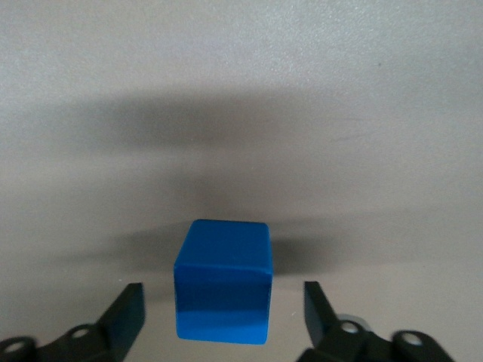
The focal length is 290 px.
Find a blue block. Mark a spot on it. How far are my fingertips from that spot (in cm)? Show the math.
Where the fingertips would meet: pixel (224, 288), depth ≈ 16.4 cm
Blue block: pixel (223, 268), depth ≈ 14.8 cm
Forward = object depth - fingertip depth = 14.8 - 16.4 = -1.6 cm
Right of the fingertips ≈ 0.1 cm
Down from the fingertips ≈ -1.6 cm
Straight-line distance = √(forward² + right² + down²) = √((-1.6)² + 0.1² + (-1.6)²) = 2.3 cm
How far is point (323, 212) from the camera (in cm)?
18.5
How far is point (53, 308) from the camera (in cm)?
21.9
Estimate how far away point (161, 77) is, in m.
0.161
